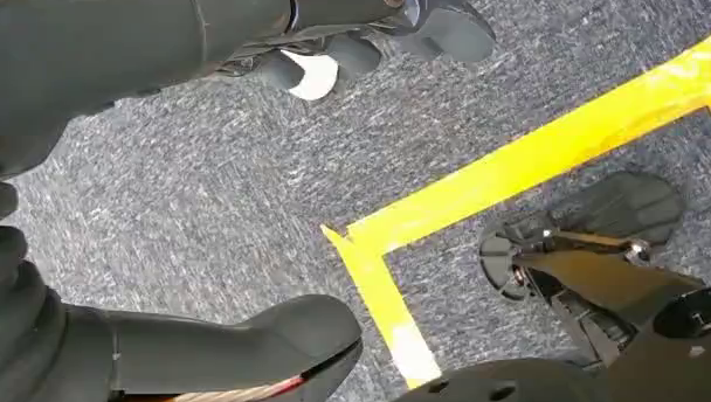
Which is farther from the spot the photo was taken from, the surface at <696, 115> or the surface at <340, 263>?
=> The surface at <340, 263>.
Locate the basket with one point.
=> Basket not found.
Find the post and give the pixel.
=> Not visible.
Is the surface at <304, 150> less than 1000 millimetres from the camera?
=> Yes.
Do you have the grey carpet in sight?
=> Yes.
